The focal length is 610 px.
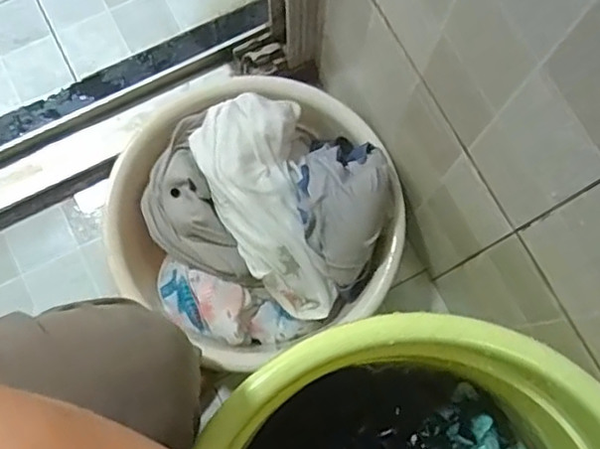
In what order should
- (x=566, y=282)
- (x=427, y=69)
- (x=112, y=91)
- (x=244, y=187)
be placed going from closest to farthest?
(x=566, y=282) < (x=427, y=69) < (x=244, y=187) < (x=112, y=91)

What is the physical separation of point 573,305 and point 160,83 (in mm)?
548

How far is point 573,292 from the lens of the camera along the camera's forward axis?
1.428 ft

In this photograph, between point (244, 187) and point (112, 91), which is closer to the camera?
point (244, 187)

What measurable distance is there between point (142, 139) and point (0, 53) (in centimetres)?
28.9

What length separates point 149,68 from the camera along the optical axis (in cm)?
78.0

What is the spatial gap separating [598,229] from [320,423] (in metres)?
0.279

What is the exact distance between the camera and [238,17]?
0.808 meters

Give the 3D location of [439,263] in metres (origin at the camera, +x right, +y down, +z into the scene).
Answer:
(0.162, 0.046, 0.709)

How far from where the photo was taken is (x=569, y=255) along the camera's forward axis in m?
0.418

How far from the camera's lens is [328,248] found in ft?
2.058

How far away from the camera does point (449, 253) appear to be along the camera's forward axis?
699 mm

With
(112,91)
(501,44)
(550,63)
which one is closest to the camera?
(550,63)

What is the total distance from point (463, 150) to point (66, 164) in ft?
1.627

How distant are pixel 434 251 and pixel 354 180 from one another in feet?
0.541

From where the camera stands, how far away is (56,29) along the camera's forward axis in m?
0.805

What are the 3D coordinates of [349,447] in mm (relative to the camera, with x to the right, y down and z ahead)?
(42, 189, 517)

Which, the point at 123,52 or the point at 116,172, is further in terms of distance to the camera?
the point at 123,52

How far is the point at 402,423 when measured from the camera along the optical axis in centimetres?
52.1

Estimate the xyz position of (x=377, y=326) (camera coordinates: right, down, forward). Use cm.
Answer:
(5.5, 7.2, 43.0)

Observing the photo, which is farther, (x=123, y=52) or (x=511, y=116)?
(x=123, y=52)

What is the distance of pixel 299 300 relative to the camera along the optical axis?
64.8cm

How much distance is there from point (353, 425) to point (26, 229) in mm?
494
